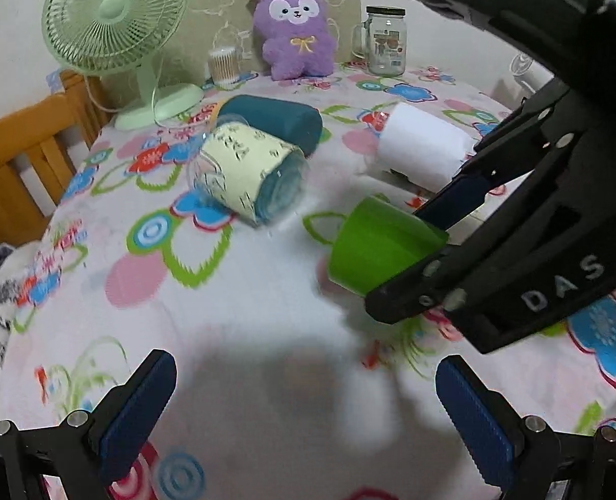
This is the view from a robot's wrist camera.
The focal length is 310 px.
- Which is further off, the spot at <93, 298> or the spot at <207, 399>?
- The spot at <93, 298>
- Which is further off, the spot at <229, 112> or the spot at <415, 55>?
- The spot at <415, 55>
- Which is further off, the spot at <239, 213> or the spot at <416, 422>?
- The spot at <239, 213>
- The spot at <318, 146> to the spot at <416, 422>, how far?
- 27.8cm
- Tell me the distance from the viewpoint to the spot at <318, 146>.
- 32.5cm
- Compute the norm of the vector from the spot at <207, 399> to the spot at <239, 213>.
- 15.3cm
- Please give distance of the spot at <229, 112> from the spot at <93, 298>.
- 21.9cm
